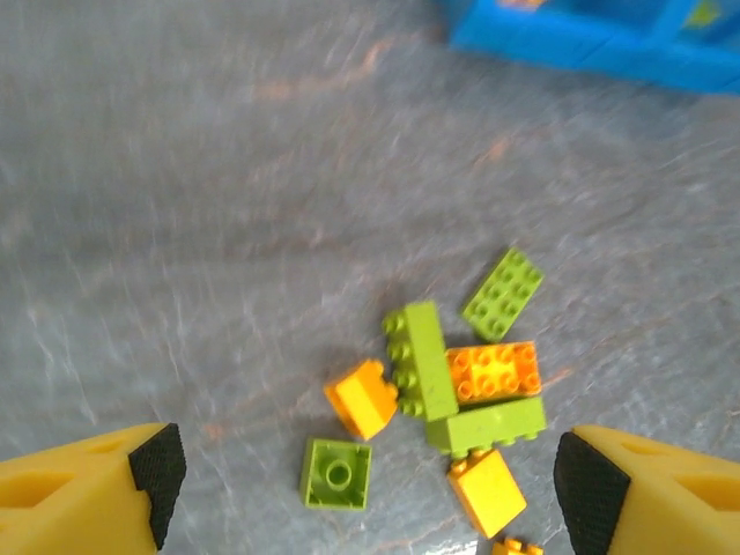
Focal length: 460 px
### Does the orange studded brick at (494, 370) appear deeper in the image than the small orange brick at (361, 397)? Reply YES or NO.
YES

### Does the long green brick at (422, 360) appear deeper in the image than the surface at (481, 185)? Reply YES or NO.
NO

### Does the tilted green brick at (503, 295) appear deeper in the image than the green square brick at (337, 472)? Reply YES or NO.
YES

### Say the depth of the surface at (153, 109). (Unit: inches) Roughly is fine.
10 in

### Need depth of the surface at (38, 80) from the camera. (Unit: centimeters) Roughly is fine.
25 cm

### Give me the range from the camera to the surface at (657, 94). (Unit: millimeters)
409 mm

